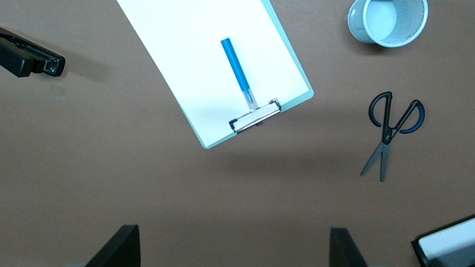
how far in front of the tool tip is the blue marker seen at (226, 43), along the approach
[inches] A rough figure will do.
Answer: 16
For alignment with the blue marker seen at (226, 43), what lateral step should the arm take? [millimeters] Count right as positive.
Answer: -40
